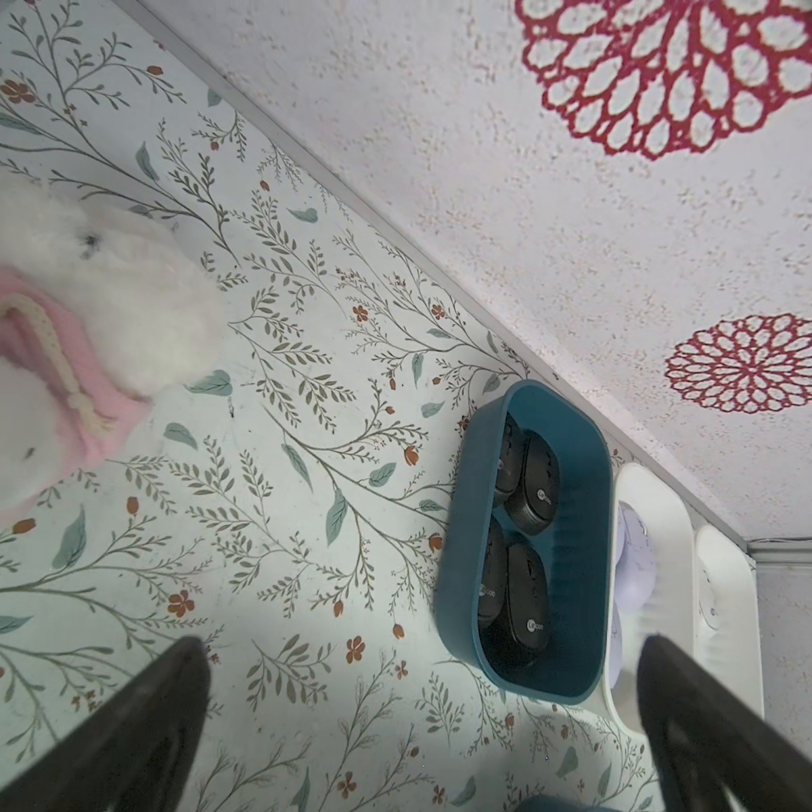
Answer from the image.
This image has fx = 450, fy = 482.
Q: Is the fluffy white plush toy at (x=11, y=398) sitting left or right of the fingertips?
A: left
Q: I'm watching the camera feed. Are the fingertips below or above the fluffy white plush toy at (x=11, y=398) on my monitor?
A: below
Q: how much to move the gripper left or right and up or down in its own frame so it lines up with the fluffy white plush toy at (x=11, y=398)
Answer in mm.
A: 127 mm to the left, 27 mm up
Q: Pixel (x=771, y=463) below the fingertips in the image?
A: no
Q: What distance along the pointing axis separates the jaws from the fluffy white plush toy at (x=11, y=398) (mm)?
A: 61 mm
